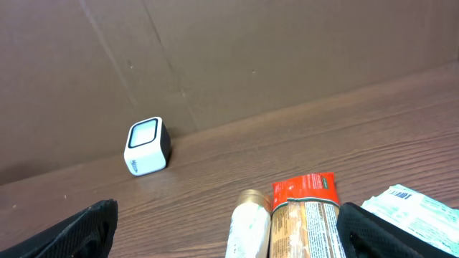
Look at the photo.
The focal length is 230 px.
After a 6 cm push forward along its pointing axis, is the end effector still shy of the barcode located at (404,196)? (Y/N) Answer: Y.
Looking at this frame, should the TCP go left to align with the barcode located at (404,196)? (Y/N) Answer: N.
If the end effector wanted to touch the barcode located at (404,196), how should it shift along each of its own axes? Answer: Right by 20.2 cm / down by 11.0 cm / forward by 13.8 cm.
